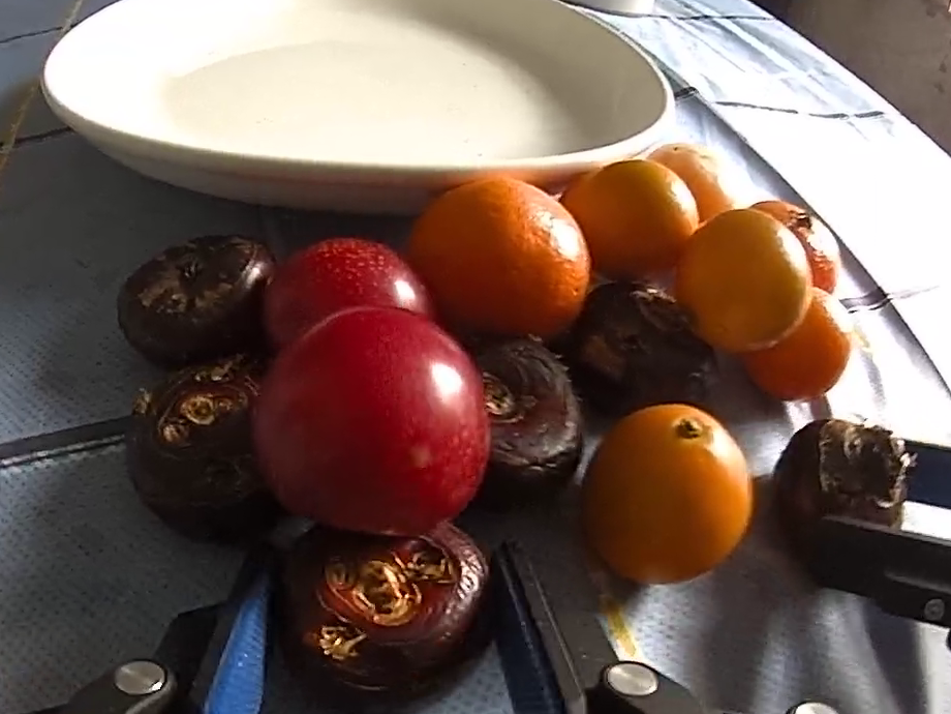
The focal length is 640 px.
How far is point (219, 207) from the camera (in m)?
0.201
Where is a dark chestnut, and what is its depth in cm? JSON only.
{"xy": [194, 471], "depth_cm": 12.0}
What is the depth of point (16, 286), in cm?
17.5
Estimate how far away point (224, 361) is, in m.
0.135
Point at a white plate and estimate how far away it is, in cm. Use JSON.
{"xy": [292, 83], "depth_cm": 25.0}
